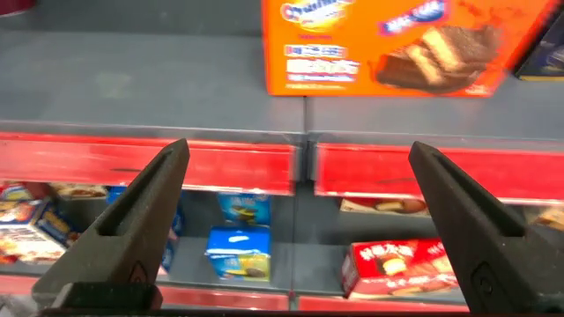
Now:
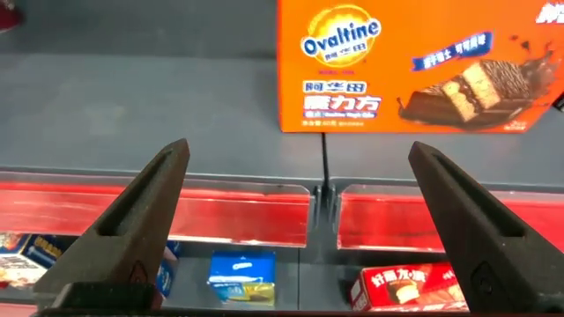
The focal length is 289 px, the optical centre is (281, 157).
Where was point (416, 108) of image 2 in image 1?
[386, 72]
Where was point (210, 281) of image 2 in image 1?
[207, 252]
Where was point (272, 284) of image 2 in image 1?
[266, 256]
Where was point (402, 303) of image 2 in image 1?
[389, 275]
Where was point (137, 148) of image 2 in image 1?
[141, 108]
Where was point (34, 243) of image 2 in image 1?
[44, 217]
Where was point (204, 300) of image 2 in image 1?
[203, 276]
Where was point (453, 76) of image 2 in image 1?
[414, 39]
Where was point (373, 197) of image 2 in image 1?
[348, 146]
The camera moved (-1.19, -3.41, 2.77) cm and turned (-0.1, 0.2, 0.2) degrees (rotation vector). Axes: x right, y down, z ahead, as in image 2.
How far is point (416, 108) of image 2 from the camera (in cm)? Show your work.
Same point in image 1: (386, 72)
Lens distortion: small
Corrected for the turn = (386, 72) rotated by (0.1, -0.2, -0.2) degrees = (385, 71)
Parallax in y = 71 - 108 = -37 px
Pixels from centre = 71 - 157 = -86 px
Depth = (focal length · move down - pixels from centre · move ahead) / parallax = (289 · (-3.41) - (-86) · 2.77) / (-37) = (-985.49 - (-238.22)) / (-37) = -747.27 / (-37) = 20.2 cm
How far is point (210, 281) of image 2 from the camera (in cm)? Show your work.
Same point in image 1: (207, 252)
Lens distortion: small
Corrected for the turn = (207, 252) rotated by (0.1, -0.2, -0.2) degrees = (206, 252)
Parallax in y = 252 - 281 = -29 px
Pixels from centre = 252 - 157 = 95 px
Depth = (focal length · move down - pixels from centre · move ahead) / parallax = (289 · (-3.41) - 95 · 2.77) / (-29) = (-985.49 - 263.15) / (-29) = -1248.64 / (-29) = 43.1 cm
